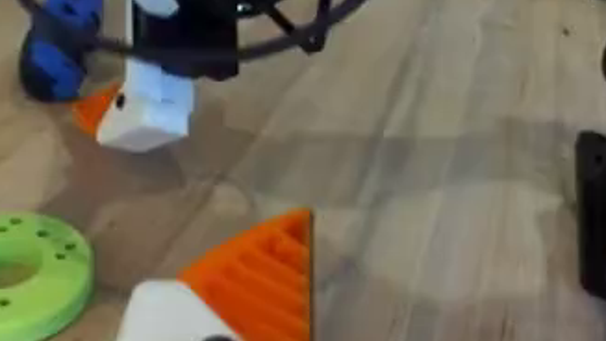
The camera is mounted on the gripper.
farther object (the spot at (x=592, y=260) | the spot at (x=343, y=84)) = The spot at (x=343, y=84)
farther object (the spot at (x=328, y=243) | the spot at (x=540, y=49)) = The spot at (x=540, y=49)
farther object (the spot at (x=401, y=297) | the spot at (x=462, y=158)) = The spot at (x=462, y=158)
the spot at (x=128, y=84) depth = 41 cm
3D dist the spot at (x=128, y=84) to the spot at (x=540, y=49) = 49 cm
true distance the spot at (x=401, y=297) to the spot at (x=343, y=84) = 26 cm
